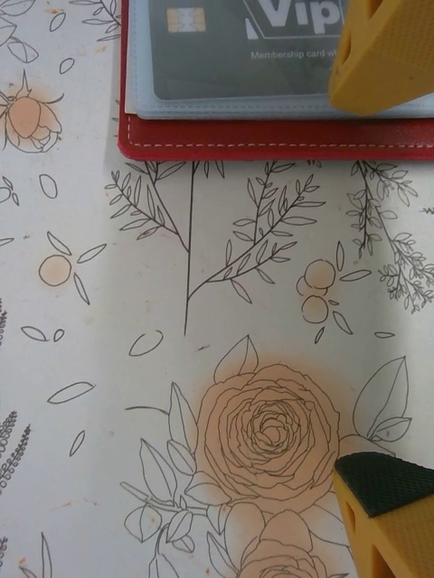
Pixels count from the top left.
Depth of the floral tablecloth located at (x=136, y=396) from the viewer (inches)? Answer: 4
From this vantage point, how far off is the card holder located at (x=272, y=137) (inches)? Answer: 4
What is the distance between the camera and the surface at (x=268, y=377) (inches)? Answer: 4
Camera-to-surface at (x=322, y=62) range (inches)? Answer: 4
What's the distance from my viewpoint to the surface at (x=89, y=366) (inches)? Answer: 4
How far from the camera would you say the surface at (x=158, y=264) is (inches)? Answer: 4
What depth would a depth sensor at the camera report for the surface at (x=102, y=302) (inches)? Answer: 4
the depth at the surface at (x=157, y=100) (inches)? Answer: 4
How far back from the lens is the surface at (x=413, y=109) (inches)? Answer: 4
